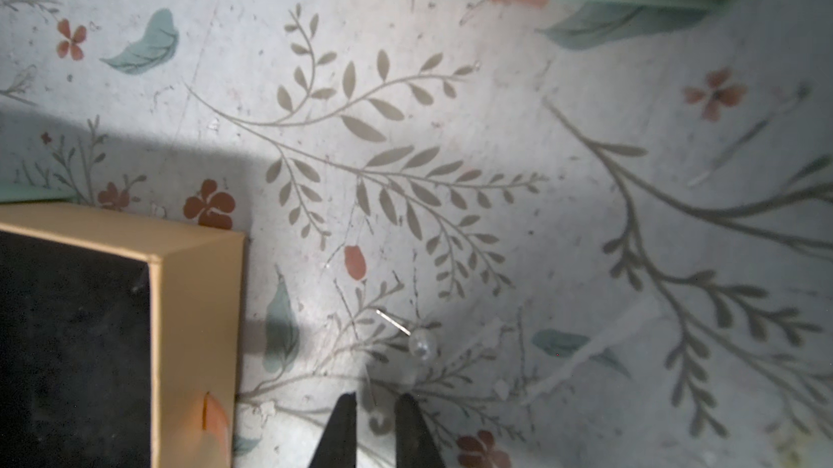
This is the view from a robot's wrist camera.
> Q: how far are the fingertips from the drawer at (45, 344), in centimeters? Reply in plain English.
The gap between the jaw tips and the drawer at (45, 344) is about 9.8 cm.
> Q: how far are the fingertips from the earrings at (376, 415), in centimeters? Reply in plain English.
The gap between the jaw tips and the earrings at (376, 415) is about 0.8 cm.
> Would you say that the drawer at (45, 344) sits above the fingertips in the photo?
Yes.
